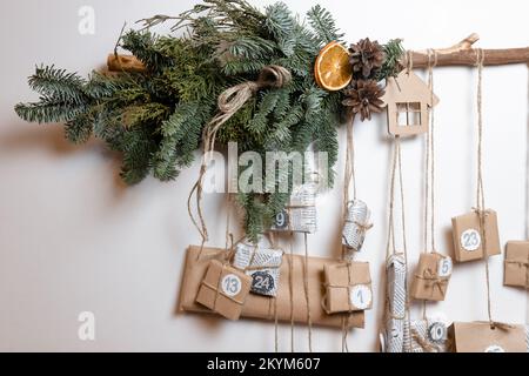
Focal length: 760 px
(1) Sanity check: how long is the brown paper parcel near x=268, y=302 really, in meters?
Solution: It's 0.247 meters long.
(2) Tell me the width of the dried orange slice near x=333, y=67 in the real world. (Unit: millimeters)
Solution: Best guess: 63 millimeters.
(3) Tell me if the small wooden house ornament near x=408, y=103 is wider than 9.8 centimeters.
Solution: No.
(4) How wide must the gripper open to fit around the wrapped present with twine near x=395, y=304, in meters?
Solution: Something like 0.025 meters.
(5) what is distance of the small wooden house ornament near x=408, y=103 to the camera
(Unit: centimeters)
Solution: It's 101.7 centimeters away.
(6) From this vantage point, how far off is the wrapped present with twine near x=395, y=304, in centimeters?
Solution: It's 100.9 centimeters away.
